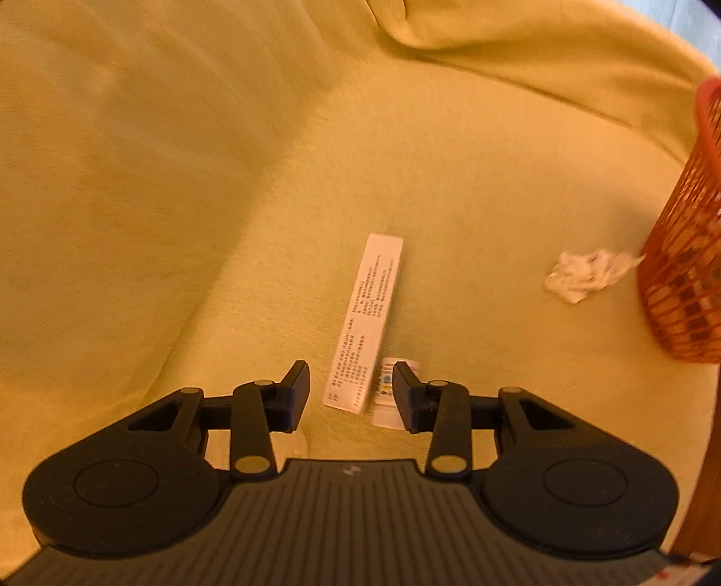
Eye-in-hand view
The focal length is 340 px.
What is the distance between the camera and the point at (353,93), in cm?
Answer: 35 cm
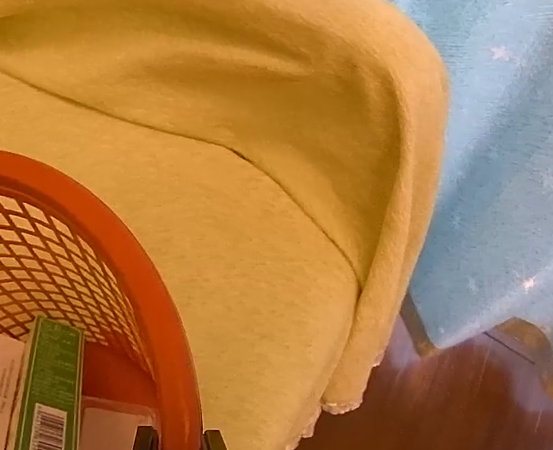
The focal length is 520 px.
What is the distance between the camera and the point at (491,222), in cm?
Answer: 51 cm
